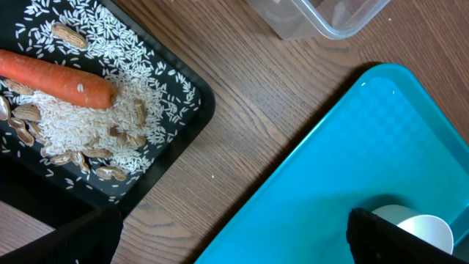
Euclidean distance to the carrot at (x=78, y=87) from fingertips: 18cm
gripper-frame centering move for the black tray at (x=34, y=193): left by 19cm, down by 8cm
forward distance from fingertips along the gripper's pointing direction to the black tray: 10cm
